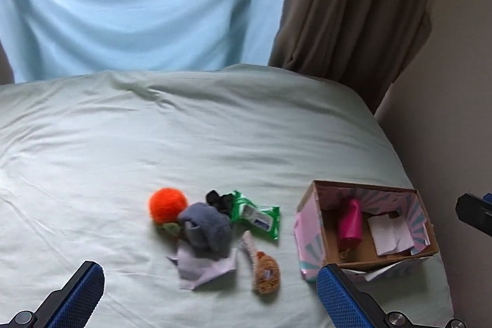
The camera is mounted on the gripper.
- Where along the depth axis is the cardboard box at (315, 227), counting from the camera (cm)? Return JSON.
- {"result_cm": 42.7}
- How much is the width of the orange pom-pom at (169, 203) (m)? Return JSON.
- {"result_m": 0.072}
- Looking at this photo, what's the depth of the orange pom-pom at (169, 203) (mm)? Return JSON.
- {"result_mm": 452}
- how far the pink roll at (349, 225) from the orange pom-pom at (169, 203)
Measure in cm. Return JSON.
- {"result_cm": 35.5}
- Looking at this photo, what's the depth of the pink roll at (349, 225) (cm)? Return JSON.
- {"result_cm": 45.0}
